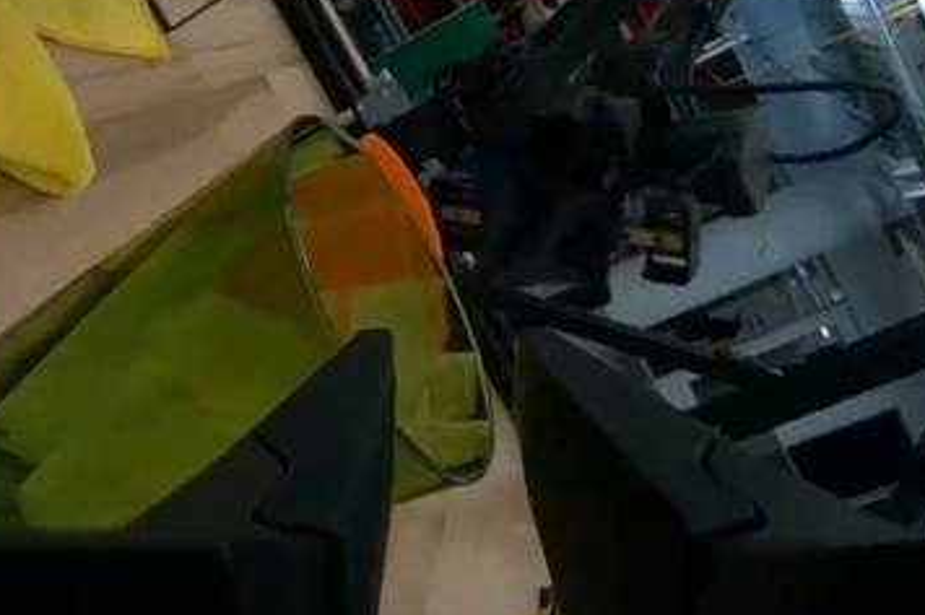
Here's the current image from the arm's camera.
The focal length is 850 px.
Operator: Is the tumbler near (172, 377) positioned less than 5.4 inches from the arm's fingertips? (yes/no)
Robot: yes
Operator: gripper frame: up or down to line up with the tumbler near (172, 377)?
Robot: down
